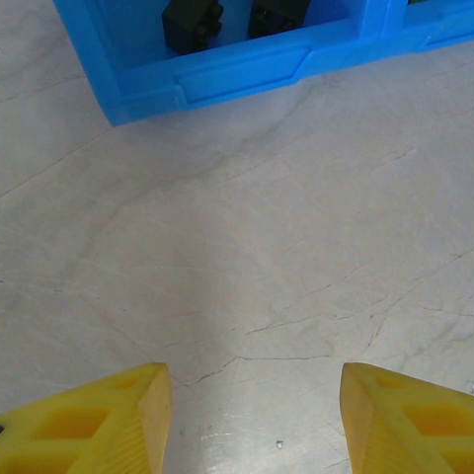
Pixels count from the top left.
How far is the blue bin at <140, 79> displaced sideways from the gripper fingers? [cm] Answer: Left 5.5 cm
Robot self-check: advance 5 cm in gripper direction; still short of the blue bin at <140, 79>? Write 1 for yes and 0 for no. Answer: 1
